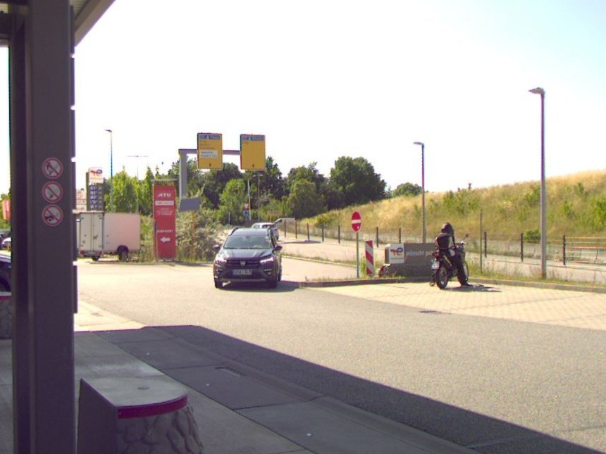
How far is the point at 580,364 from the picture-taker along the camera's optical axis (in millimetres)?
8406

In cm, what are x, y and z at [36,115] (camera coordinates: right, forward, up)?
(-129, 325, 53)

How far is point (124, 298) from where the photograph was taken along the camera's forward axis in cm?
1580

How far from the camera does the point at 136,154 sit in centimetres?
7221

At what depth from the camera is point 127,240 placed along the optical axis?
34.5 metres

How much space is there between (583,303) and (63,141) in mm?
13872

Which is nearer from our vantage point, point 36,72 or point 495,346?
point 36,72

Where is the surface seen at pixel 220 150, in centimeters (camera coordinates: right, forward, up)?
(-711, 5899, 618)

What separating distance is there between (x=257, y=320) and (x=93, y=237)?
2298 cm

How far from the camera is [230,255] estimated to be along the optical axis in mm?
18841

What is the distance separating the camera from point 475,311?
14.4 metres

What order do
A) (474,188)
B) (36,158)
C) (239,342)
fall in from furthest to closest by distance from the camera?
(474,188), (239,342), (36,158)

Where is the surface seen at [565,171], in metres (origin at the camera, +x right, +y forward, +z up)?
(20.52, 60.19, 4.24)

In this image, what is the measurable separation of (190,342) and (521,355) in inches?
166

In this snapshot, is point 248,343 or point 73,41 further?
point 248,343

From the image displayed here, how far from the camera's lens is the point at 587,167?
6032cm

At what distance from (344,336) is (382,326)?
1.35m

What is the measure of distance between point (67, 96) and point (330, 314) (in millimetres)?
10348

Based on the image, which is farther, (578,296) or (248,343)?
(578,296)

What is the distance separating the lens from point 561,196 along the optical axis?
52.3 m

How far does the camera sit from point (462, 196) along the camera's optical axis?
6067 centimetres

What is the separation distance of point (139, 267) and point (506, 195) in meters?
38.8

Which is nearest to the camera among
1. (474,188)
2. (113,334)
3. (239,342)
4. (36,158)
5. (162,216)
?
(36,158)
